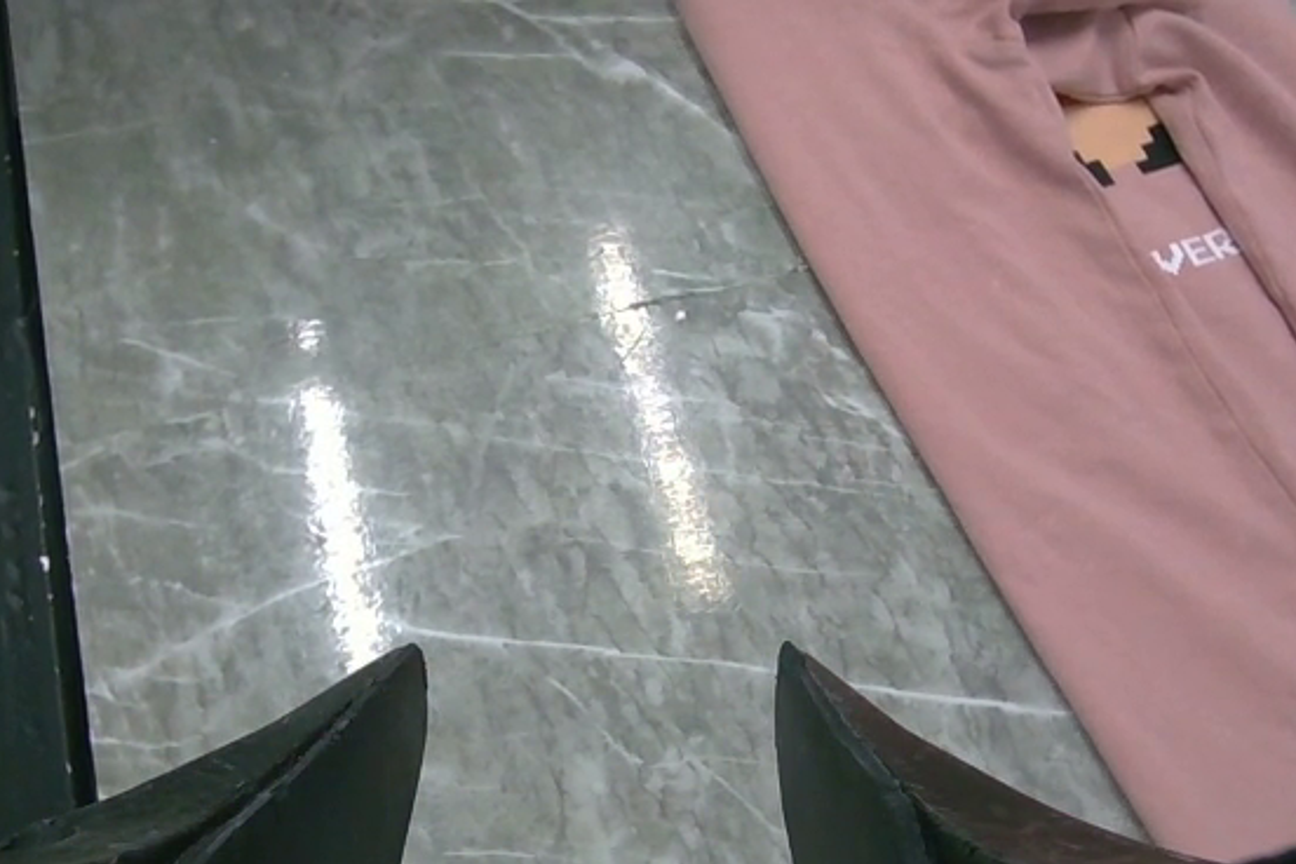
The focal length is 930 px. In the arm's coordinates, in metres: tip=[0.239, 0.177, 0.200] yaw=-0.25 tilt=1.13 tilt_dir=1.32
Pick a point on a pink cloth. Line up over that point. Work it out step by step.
Pink cloth: at (1144, 463)
Spot straight below the gripper: (618, 743)
Offset right in the picture ≈ 0.203 m
Offset up in the picture ≈ 0.106 m
Picture right, in the arm's axes = (cos(yaw), sin(yaw)) = (cos(-0.25), sin(-0.25)) = (0.969, -0.247)
Picture up, in the arm's axes = (-sin(yaw), cos(yaw)) = (0.247, 0.969)
Move = offset right * picture right + offset up * picture up = 0.203 * (0.969, -0.247) + 0.106 * (0.247, 0.969) = (0.223, 0.053) m
Goal = tip + move = (0.239, 0.177) + (0.223, 0.053) = (0.462, 0.230) m
Distance to move = sqrt(0.223^2 + 0.053^2) = 0.229 m
Lined up before the move (within 0.02 m)? 0.229 >= 0.02, so no
